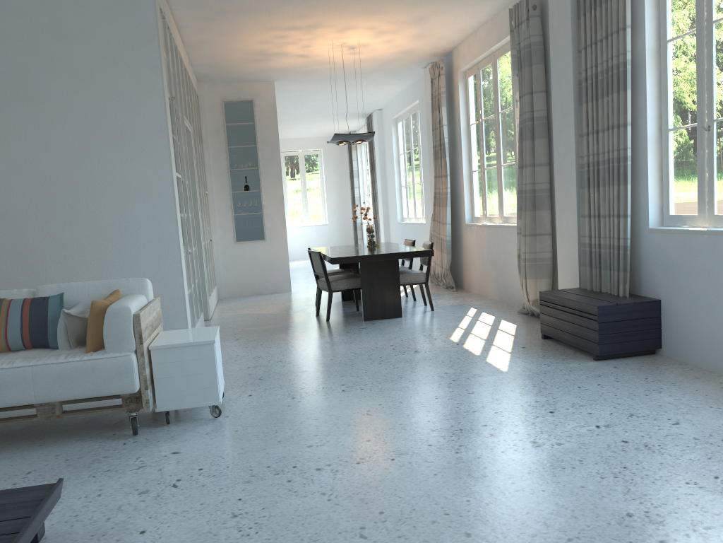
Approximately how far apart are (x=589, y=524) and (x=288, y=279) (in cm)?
789

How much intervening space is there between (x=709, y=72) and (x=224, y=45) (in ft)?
17.4

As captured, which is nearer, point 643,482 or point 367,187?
point 643,482

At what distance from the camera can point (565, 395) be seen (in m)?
3.78

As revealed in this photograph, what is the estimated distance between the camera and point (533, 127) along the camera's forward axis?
19.4 feet

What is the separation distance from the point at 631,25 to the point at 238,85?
6.29m

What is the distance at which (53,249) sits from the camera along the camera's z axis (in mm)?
4937

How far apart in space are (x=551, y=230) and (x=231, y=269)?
5308 millimetres

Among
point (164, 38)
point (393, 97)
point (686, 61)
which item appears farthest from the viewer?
point (393, 97)

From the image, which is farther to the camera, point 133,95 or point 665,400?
point 133,95

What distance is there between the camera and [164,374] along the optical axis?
3683 mm

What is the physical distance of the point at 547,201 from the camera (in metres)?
5.91

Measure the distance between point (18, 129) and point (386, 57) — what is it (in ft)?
16.7

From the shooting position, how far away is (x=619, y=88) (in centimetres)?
465

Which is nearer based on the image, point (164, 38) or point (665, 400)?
point (665, 400)

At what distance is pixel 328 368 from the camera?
15.9 ft

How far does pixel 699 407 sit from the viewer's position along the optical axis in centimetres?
342

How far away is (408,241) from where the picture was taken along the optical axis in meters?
8.08

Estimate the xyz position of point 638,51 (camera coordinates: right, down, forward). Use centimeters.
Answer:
(200, -164, 452)

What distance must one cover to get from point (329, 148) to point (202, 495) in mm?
14825

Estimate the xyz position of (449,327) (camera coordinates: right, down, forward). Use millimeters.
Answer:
(863, 466, 6149)

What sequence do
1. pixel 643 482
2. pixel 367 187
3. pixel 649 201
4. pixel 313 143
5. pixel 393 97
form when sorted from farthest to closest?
pixel 313 143 > pixel 367 187 > pixel 393 97 > pixel 649 201 > pixel 643 482

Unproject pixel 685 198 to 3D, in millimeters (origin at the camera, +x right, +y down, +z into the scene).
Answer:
(2236, -558, 4314)
